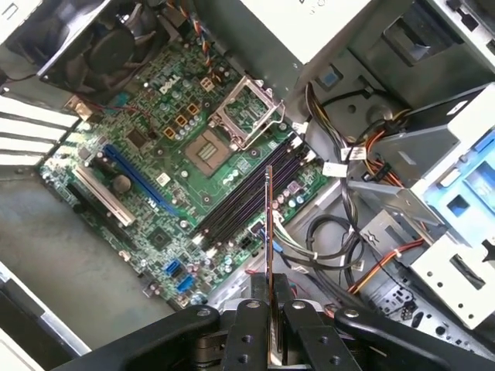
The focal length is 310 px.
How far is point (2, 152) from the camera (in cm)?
28.9
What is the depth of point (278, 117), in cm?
32.5
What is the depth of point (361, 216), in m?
0.354
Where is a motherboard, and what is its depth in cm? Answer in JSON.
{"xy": [162, 171], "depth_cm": 34.7}
